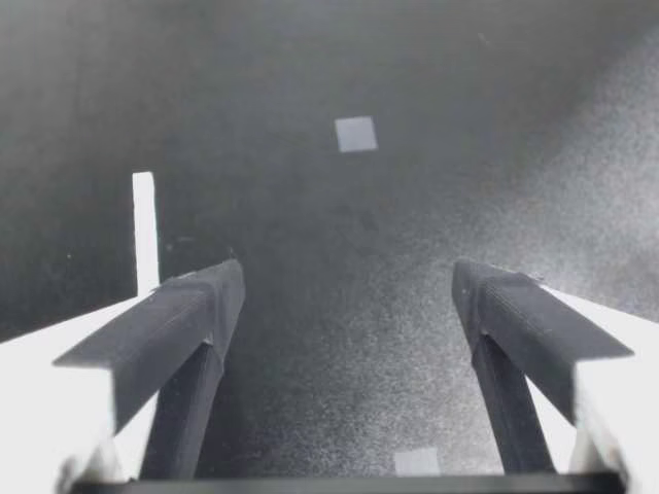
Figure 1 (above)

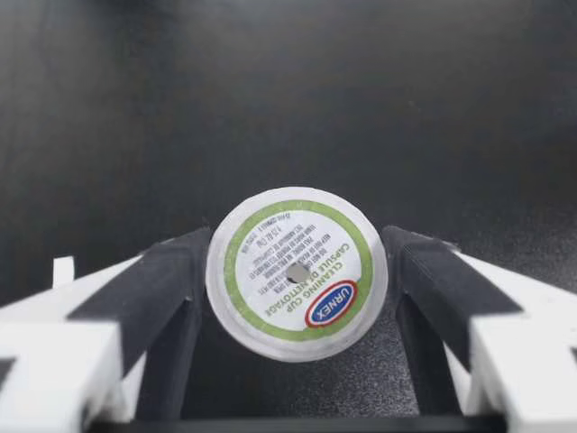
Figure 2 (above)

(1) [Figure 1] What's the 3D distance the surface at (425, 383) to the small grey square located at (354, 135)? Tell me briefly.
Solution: About 12.5 centimeters, straight-line.
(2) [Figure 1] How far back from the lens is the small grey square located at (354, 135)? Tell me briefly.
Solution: I'd estimate 32.6 centimeters.
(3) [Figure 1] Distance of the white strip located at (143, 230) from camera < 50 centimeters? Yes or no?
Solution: Yes
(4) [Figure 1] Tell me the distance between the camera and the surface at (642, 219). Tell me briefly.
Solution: Approximately 32.2 centimeters.
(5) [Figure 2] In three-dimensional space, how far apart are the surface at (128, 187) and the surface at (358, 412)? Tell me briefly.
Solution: Roughly 14.7 centimeters in a straight line.
